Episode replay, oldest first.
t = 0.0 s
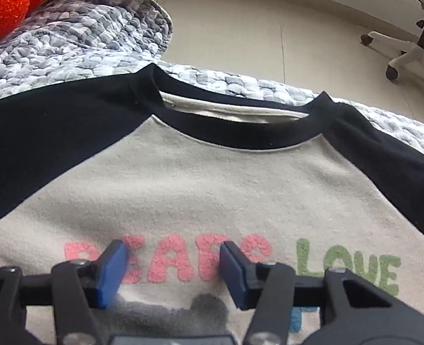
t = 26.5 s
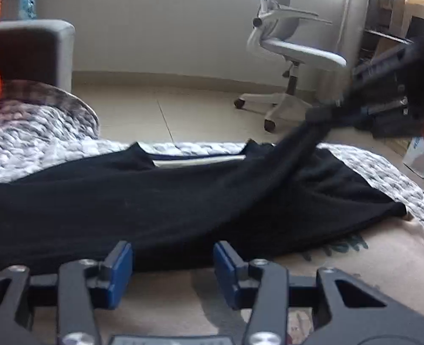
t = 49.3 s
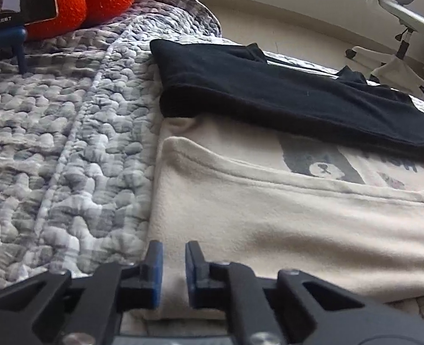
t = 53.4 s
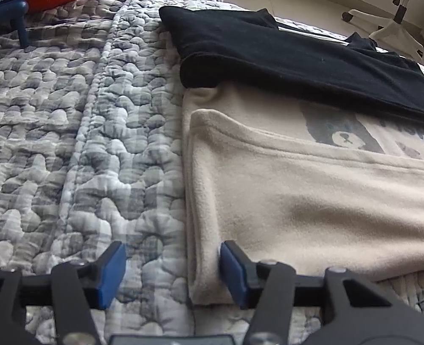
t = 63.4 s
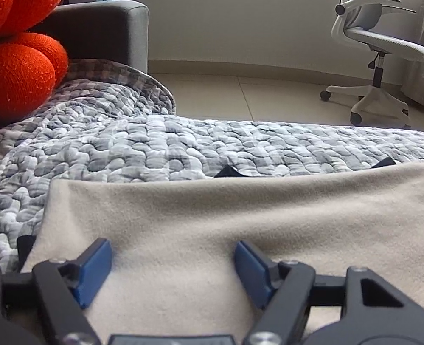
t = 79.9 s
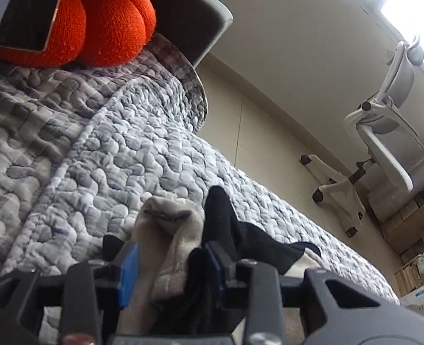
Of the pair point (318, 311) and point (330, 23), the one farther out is point (330, 23).
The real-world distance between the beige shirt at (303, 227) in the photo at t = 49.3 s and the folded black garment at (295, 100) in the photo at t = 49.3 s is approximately 0.161 m.
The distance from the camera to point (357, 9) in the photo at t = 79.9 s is 1.737 m.
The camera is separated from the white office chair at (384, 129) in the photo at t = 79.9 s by 1.745 m.
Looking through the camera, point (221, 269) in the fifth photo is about 0.145 m away.
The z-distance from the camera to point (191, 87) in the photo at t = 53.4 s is 0.242 m.
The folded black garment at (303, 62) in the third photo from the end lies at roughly 0.310 m from the camera.
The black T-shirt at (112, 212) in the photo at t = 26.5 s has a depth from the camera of 0.225 m.
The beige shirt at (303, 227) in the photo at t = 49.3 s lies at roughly 0.208 m from the camera.
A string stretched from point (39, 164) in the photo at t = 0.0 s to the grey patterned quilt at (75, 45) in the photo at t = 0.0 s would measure 0.221 m.
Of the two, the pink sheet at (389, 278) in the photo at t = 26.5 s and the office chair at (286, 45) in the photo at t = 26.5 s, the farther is the office chair.
